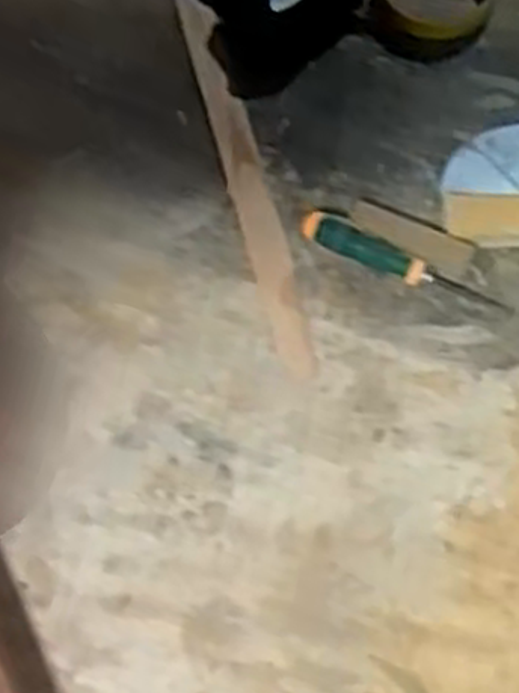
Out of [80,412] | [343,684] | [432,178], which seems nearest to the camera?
[343,684]

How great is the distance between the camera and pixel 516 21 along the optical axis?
2.845ft

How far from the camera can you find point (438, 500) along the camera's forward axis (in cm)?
67.9

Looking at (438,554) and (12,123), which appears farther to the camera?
(12,123)

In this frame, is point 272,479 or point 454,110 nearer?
point 272,479

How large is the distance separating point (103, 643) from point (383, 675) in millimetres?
149

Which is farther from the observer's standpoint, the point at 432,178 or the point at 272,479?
the point at 432,178

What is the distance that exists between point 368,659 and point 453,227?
0.916ft

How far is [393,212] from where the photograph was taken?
765mm

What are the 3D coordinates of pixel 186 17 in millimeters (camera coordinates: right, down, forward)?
(-53, -241, 880)

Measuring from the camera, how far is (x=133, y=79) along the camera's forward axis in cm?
85.1

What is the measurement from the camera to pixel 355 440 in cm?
70.2

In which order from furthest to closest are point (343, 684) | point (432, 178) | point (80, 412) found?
point (432, 178) → point (80, 412) → point (343, 684)

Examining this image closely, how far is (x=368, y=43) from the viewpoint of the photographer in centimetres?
85.3

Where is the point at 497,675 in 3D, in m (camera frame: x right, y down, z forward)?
(0.126, 0.174, 0.629)

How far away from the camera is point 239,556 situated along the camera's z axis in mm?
666

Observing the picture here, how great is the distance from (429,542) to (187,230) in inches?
10.04

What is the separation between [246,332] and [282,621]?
18.1 cm

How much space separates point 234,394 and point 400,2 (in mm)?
352

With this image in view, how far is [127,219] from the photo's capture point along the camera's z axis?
30.98 inches

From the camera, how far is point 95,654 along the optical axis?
0.64m

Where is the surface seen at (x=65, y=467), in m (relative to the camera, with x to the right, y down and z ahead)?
(-0.109, 0.068, 0.694)

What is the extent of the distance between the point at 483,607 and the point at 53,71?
1.573 ft
